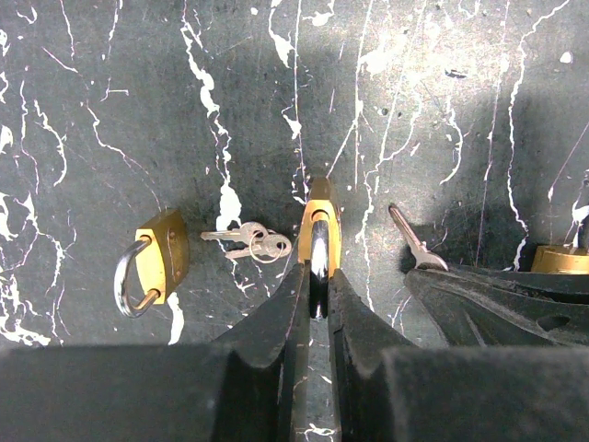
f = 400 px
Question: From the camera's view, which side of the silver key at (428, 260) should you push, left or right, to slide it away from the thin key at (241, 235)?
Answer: left

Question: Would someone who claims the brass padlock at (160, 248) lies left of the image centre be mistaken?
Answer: no

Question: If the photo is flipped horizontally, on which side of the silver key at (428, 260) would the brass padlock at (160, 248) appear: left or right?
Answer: right

